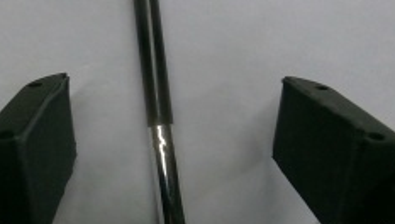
- How far does point 53,5 lie from the point of view of this shot in cm?
- Looks like 10.8 centimeters.
- camera to the brush at 160,129 distance pls
(in cm)
- Estimated at 10.8 centimeters.
- How far back from the lens is point 365,100 in cm?
- It's roughly 12.2 centimeters from the lens.
